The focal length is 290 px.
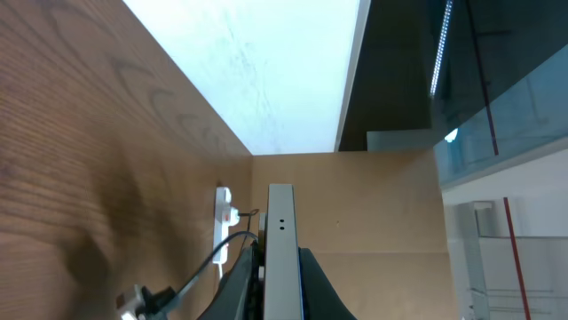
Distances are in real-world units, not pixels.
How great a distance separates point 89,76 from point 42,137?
4.09 inches

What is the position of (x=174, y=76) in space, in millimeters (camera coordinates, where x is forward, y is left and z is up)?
(583, 227, 171)

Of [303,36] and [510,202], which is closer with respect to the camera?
[303,36]

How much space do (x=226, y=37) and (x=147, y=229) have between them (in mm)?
361

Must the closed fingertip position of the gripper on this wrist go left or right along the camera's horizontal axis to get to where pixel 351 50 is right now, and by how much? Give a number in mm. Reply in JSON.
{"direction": "right", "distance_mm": 130}

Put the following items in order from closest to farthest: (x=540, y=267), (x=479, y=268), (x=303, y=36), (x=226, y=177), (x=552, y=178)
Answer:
(x=303, y=36) → (x=226, y=177) → (x=552, y=178) → (x=540, y=267) → (x=479, y=268)

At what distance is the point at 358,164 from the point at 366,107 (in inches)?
12.19

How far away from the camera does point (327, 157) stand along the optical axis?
4.094ft

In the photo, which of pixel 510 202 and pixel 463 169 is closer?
pixel 463 169

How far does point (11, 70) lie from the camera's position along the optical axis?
0.879 feet

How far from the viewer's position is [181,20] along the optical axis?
0.470 meters

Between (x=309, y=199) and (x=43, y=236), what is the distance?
38.83 inches

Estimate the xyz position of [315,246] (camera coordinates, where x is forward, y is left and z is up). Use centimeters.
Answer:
(116.0, -11.8, -34.5)

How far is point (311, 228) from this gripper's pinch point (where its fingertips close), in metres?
1.117

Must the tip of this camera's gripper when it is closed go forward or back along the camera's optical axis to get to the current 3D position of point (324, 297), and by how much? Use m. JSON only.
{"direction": "back", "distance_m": 0.032}

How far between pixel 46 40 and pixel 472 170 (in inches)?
101.31

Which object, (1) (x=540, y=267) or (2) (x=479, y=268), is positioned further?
(2) (x=479, y=268)

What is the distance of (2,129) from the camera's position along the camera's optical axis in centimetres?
25.8

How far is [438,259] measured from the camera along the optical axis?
1.090m

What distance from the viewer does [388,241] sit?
1130mm

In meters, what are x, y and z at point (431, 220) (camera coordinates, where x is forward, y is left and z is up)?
(1.133, -0.574, -0.234)

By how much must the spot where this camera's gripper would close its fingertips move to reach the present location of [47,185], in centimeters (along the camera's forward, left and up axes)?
(20.6, 25.1, 0.8)

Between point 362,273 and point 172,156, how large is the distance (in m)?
0.870

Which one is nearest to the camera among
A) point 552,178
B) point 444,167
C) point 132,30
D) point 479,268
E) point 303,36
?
point 132,30

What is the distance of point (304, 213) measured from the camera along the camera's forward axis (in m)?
1.201

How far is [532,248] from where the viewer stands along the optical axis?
2.982 m

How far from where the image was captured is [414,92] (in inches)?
36.58
